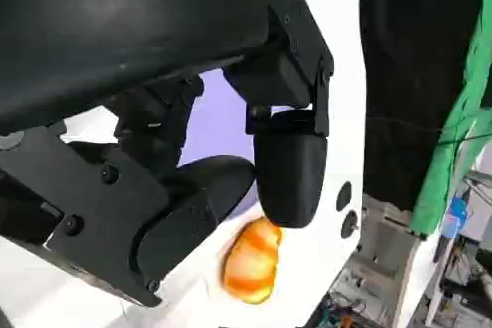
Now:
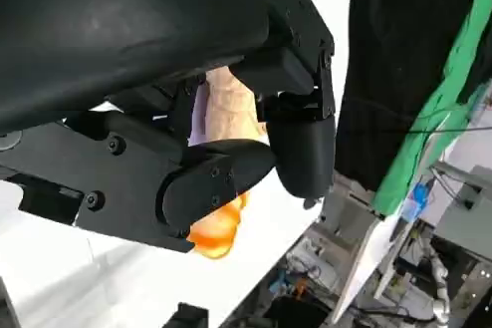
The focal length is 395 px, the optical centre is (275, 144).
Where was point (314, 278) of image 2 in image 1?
[359, 312]
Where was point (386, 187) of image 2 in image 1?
[423, 206]
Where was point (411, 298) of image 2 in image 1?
[465, 321]
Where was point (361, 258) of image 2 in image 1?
[407, 285]
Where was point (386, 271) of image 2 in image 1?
[434, 295]
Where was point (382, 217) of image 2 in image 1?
[424, 238]
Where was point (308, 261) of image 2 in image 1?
[350, 295]
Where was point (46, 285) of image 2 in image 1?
out of view
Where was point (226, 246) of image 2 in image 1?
[267, 289]
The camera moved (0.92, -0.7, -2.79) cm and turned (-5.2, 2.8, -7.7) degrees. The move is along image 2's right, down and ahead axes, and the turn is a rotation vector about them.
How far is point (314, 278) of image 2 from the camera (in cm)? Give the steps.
In image 1: (359, 312)
Lens distortion: small
With the camera's turn undone = (359, 312) rotated by (5.2, -2.8, 7.7) degrees = (317, 278)
Disparity in x = 317 − 314 = 3 px, too small to triangulate
Depth by eye ≈ 171.1 cm
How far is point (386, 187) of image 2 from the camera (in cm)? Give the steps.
In image 1: (423, 206)
Lens distortion: small
With the camera's turn undone = (423, 206) rotated by (5.2, -2.8, 7.7) degrees = (393, 186)
Disparity in x = 393 − 386 = 7 px, too small to triangulate
Depth by eye ≈ 92.6 cm
